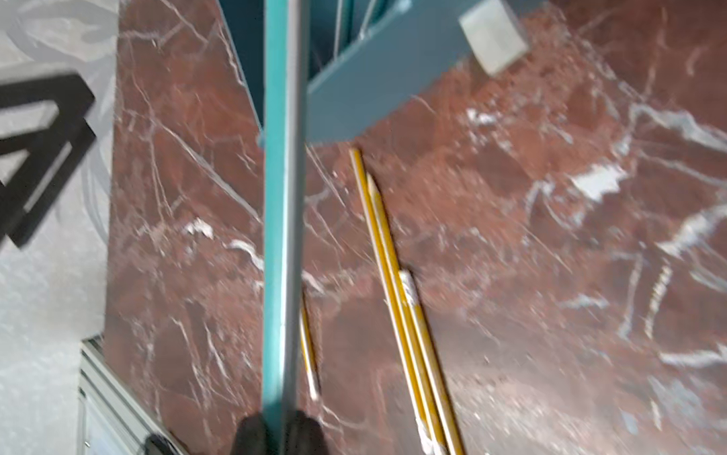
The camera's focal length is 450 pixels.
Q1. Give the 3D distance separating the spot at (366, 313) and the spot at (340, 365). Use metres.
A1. ~0.048m.

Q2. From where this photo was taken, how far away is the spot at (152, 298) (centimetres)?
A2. ~51.5cm.

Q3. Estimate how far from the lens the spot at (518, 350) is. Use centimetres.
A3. ~28.0cm.

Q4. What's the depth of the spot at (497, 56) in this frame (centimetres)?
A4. ~16.0cm.

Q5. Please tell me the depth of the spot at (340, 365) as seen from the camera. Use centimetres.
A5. ~35.6cm.

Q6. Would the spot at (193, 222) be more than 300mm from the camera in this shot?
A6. Yes.

